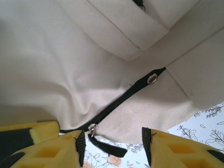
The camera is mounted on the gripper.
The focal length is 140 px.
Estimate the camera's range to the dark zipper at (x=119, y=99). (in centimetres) ~13.8 centimetres.
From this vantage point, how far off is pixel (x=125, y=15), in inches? ~3.5 inches.
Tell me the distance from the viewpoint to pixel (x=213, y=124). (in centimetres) ~14.2 centimetres.
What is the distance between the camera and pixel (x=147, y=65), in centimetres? ~12.3 centimetres.
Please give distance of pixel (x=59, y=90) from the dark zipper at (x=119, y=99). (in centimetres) ~6.6 centimetres.
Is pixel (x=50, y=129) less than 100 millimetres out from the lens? No.
